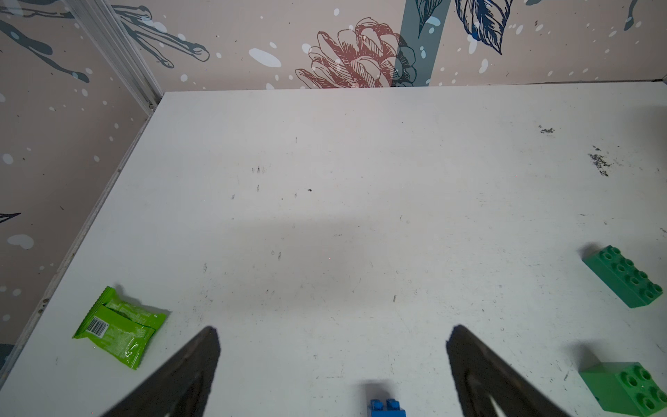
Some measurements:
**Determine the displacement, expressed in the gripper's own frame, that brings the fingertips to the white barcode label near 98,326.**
262 mm to the left / 145 mm down / 114 mm forward

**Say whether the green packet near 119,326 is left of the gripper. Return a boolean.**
true

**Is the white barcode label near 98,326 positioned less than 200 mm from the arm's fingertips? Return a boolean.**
false

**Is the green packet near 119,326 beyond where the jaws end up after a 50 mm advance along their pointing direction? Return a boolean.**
true

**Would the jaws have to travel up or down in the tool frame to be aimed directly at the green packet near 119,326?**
down

